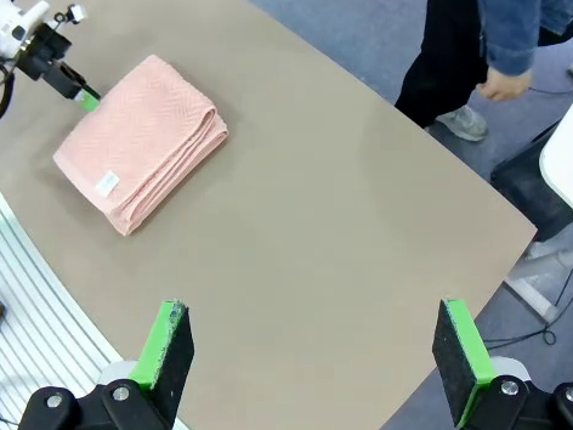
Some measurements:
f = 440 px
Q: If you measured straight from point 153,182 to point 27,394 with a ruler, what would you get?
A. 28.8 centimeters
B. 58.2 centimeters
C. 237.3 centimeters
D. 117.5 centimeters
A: B
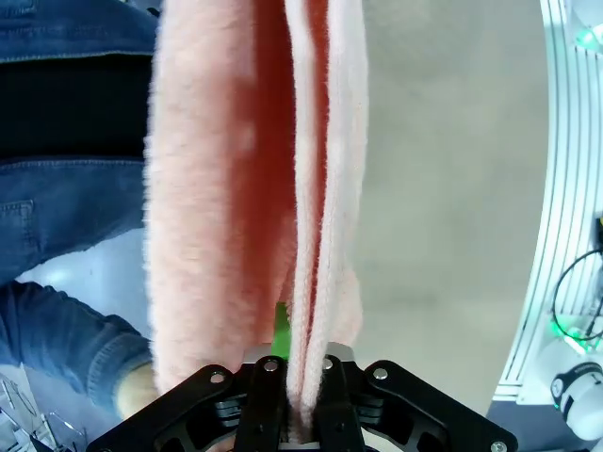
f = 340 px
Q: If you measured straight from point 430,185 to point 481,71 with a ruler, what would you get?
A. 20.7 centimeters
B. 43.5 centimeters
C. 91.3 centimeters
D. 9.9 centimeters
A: A
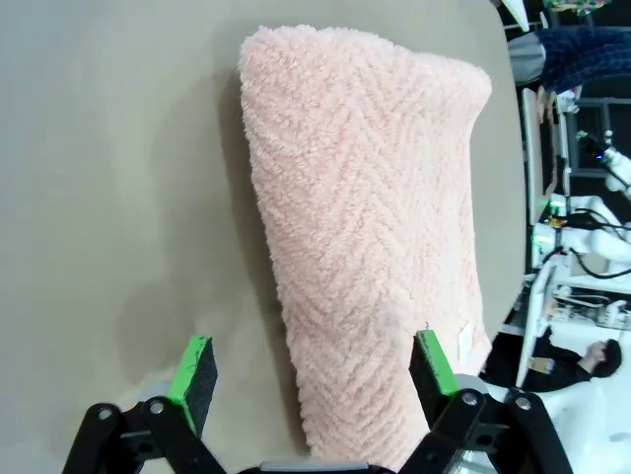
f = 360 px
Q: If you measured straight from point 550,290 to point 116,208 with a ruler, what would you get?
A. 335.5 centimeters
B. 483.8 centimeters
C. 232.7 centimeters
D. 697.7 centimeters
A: C
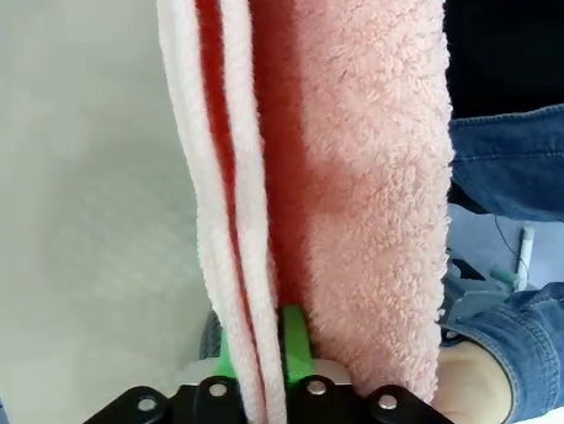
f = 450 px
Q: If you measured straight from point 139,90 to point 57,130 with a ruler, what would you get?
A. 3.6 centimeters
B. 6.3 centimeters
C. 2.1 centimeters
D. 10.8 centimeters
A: D
